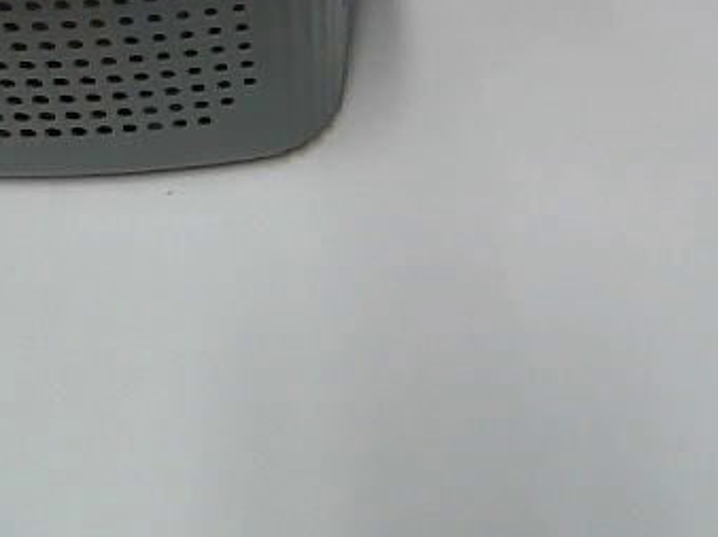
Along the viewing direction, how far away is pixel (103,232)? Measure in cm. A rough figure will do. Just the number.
44
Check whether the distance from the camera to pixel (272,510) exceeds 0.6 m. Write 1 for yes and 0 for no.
0
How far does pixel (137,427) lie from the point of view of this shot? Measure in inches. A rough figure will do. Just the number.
16
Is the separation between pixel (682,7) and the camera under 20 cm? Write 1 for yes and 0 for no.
0
